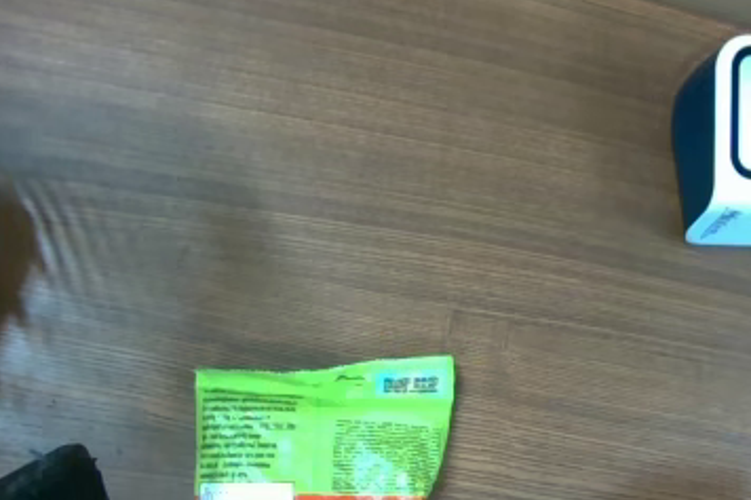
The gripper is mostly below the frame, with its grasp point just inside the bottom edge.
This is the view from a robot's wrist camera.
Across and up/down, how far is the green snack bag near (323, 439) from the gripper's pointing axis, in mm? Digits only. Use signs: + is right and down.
(-64, 182)
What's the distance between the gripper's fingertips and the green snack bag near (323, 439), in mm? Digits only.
284
